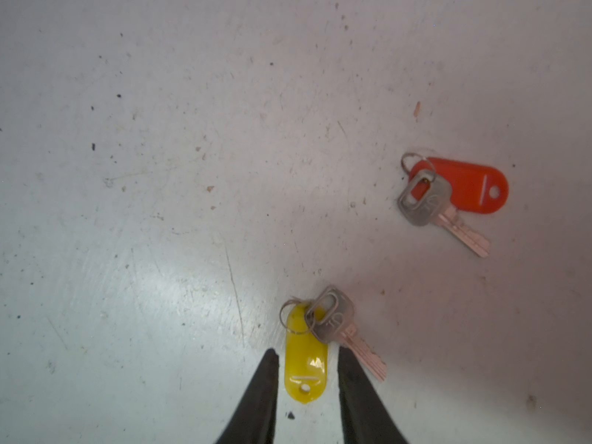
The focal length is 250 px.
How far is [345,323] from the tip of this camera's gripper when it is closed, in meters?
0.040

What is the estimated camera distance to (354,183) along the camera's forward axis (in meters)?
0.128

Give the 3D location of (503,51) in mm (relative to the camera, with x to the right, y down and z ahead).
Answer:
(104, -80, 121)

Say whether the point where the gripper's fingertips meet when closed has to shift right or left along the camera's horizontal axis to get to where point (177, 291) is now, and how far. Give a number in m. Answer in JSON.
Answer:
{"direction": "left", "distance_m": 0.066}

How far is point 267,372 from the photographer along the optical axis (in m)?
0.080

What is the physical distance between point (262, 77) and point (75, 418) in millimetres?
203

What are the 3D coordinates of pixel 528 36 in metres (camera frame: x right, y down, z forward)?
(0.116, -0.087, 0.119)

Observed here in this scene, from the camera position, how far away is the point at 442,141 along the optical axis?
124mm

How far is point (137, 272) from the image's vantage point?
138 mm

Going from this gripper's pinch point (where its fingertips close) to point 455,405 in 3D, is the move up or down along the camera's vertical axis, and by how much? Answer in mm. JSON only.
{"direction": "down", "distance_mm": 39}

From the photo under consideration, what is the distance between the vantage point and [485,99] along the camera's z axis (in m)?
0.122

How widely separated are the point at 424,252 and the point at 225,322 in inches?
4.33

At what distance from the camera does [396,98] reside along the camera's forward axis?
0.125m

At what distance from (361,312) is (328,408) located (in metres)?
0.051

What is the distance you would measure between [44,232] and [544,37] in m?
0.277

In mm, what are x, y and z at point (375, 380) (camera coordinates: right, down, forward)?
(42, 78, 129)

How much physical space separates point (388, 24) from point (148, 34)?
12.5 centimetres

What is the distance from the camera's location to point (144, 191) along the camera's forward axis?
0.136m

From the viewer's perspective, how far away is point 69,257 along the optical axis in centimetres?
14.0

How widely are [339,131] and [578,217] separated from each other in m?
0.127

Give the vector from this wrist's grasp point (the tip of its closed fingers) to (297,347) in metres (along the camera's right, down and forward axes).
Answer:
(-0.001, 0.011, 0.035)

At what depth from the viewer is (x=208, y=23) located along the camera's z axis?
13.1cm
